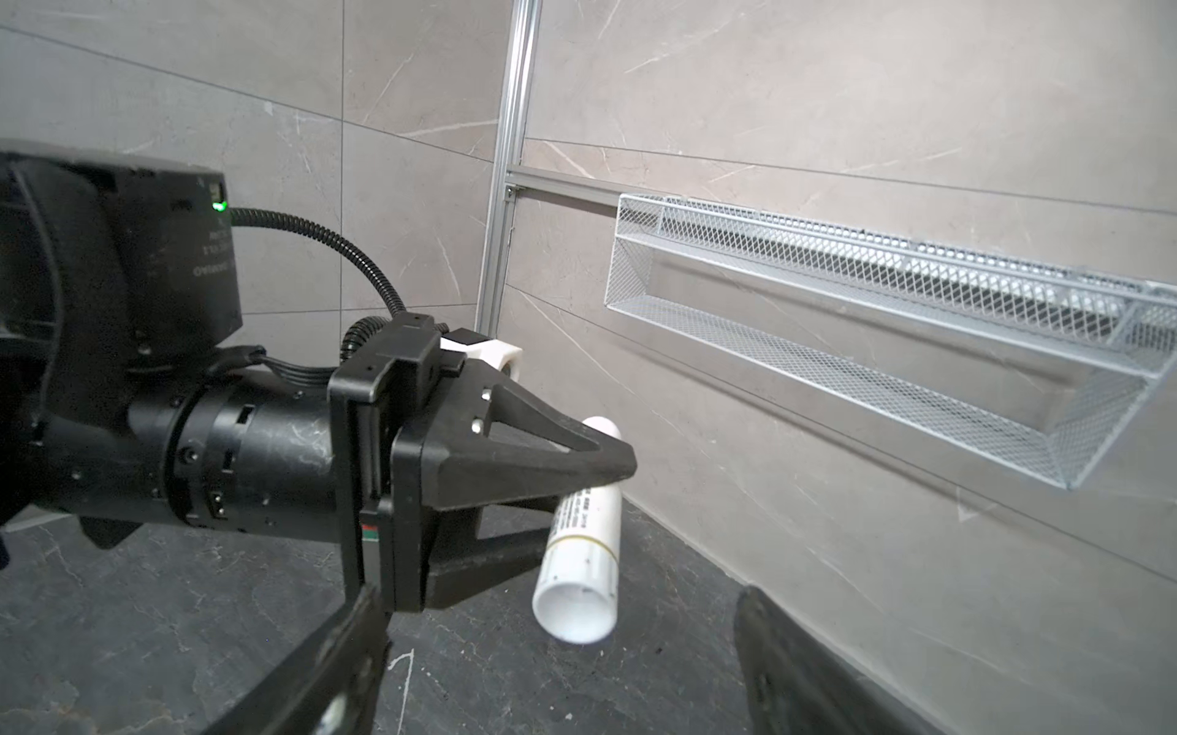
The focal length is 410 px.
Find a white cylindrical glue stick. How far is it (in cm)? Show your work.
Pixel: (574, 601)
Edges: (542, 561), (618, 564)
Size in the image = sqrt((618 - 542)^2 + (564 - 561)^2) = 76 px
Real size: about 2.3 cm
Depth = focal length * real size / size in the image = 410 * 2.3 / 76 = 12.4 cm
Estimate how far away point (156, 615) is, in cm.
37.1
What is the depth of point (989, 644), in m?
0.418
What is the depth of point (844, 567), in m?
0.494
